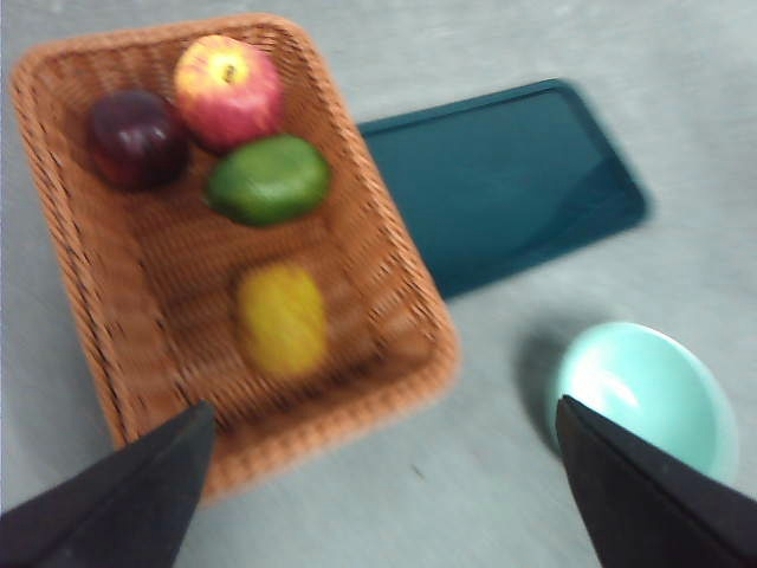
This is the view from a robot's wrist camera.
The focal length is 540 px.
Q: Say the red apple is blown leftward. Does it drift toward the middle or the edge of the image?
A: the edge
Q: Cutting the print down the middle and keeping only the right piece, would you still have most of the dark purple fruit located at (136, 139)?
A: no
Q: If the dark purple fruit located at (136, 139) were pushed a little toward the right edge of the frame, would it get farther from the centre?
A: no
Q: If this photo were rotated 90 degrees counterclockwise, would the red apple end up nearer the top or bottom?
A: bottom
